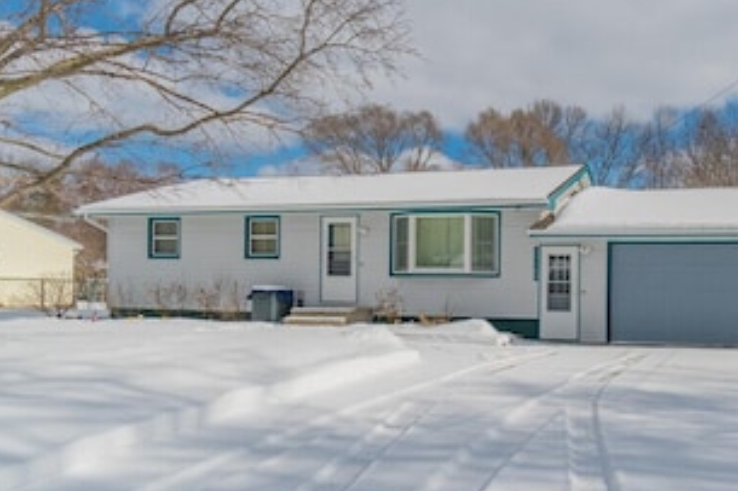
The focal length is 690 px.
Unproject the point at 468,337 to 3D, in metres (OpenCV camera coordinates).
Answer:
(1.90, 1.74, 12.96)

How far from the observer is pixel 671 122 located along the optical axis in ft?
112

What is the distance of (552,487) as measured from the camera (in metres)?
3.77

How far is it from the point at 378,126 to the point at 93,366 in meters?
30.5

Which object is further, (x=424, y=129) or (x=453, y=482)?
(x=424, y=129)

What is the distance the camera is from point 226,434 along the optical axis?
5185mm

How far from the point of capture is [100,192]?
1240 centimetres

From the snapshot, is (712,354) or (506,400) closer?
(506,400)

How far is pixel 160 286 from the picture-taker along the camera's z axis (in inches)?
732

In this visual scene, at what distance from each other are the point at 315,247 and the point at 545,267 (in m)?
5.50

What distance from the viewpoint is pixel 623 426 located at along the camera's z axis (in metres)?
5.31

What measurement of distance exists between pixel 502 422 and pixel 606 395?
194 cm

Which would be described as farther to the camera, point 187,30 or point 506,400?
point 187,30

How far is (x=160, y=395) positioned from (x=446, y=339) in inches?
299

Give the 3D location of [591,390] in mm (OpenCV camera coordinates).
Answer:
(2448, 1601, 7246)

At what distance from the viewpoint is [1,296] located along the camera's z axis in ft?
91.0

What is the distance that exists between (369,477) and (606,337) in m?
10.6

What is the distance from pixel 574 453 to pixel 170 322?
1236 cm

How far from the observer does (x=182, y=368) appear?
693 centimetres

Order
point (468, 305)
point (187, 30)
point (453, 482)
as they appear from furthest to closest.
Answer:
point (468, 305)
point (187, 30)
point (453, 482)

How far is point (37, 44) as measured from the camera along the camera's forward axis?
9.93 m

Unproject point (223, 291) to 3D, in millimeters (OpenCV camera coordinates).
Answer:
(-3274, 1163, 17788)

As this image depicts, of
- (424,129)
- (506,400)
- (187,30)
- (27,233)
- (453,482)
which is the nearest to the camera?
(453,482)
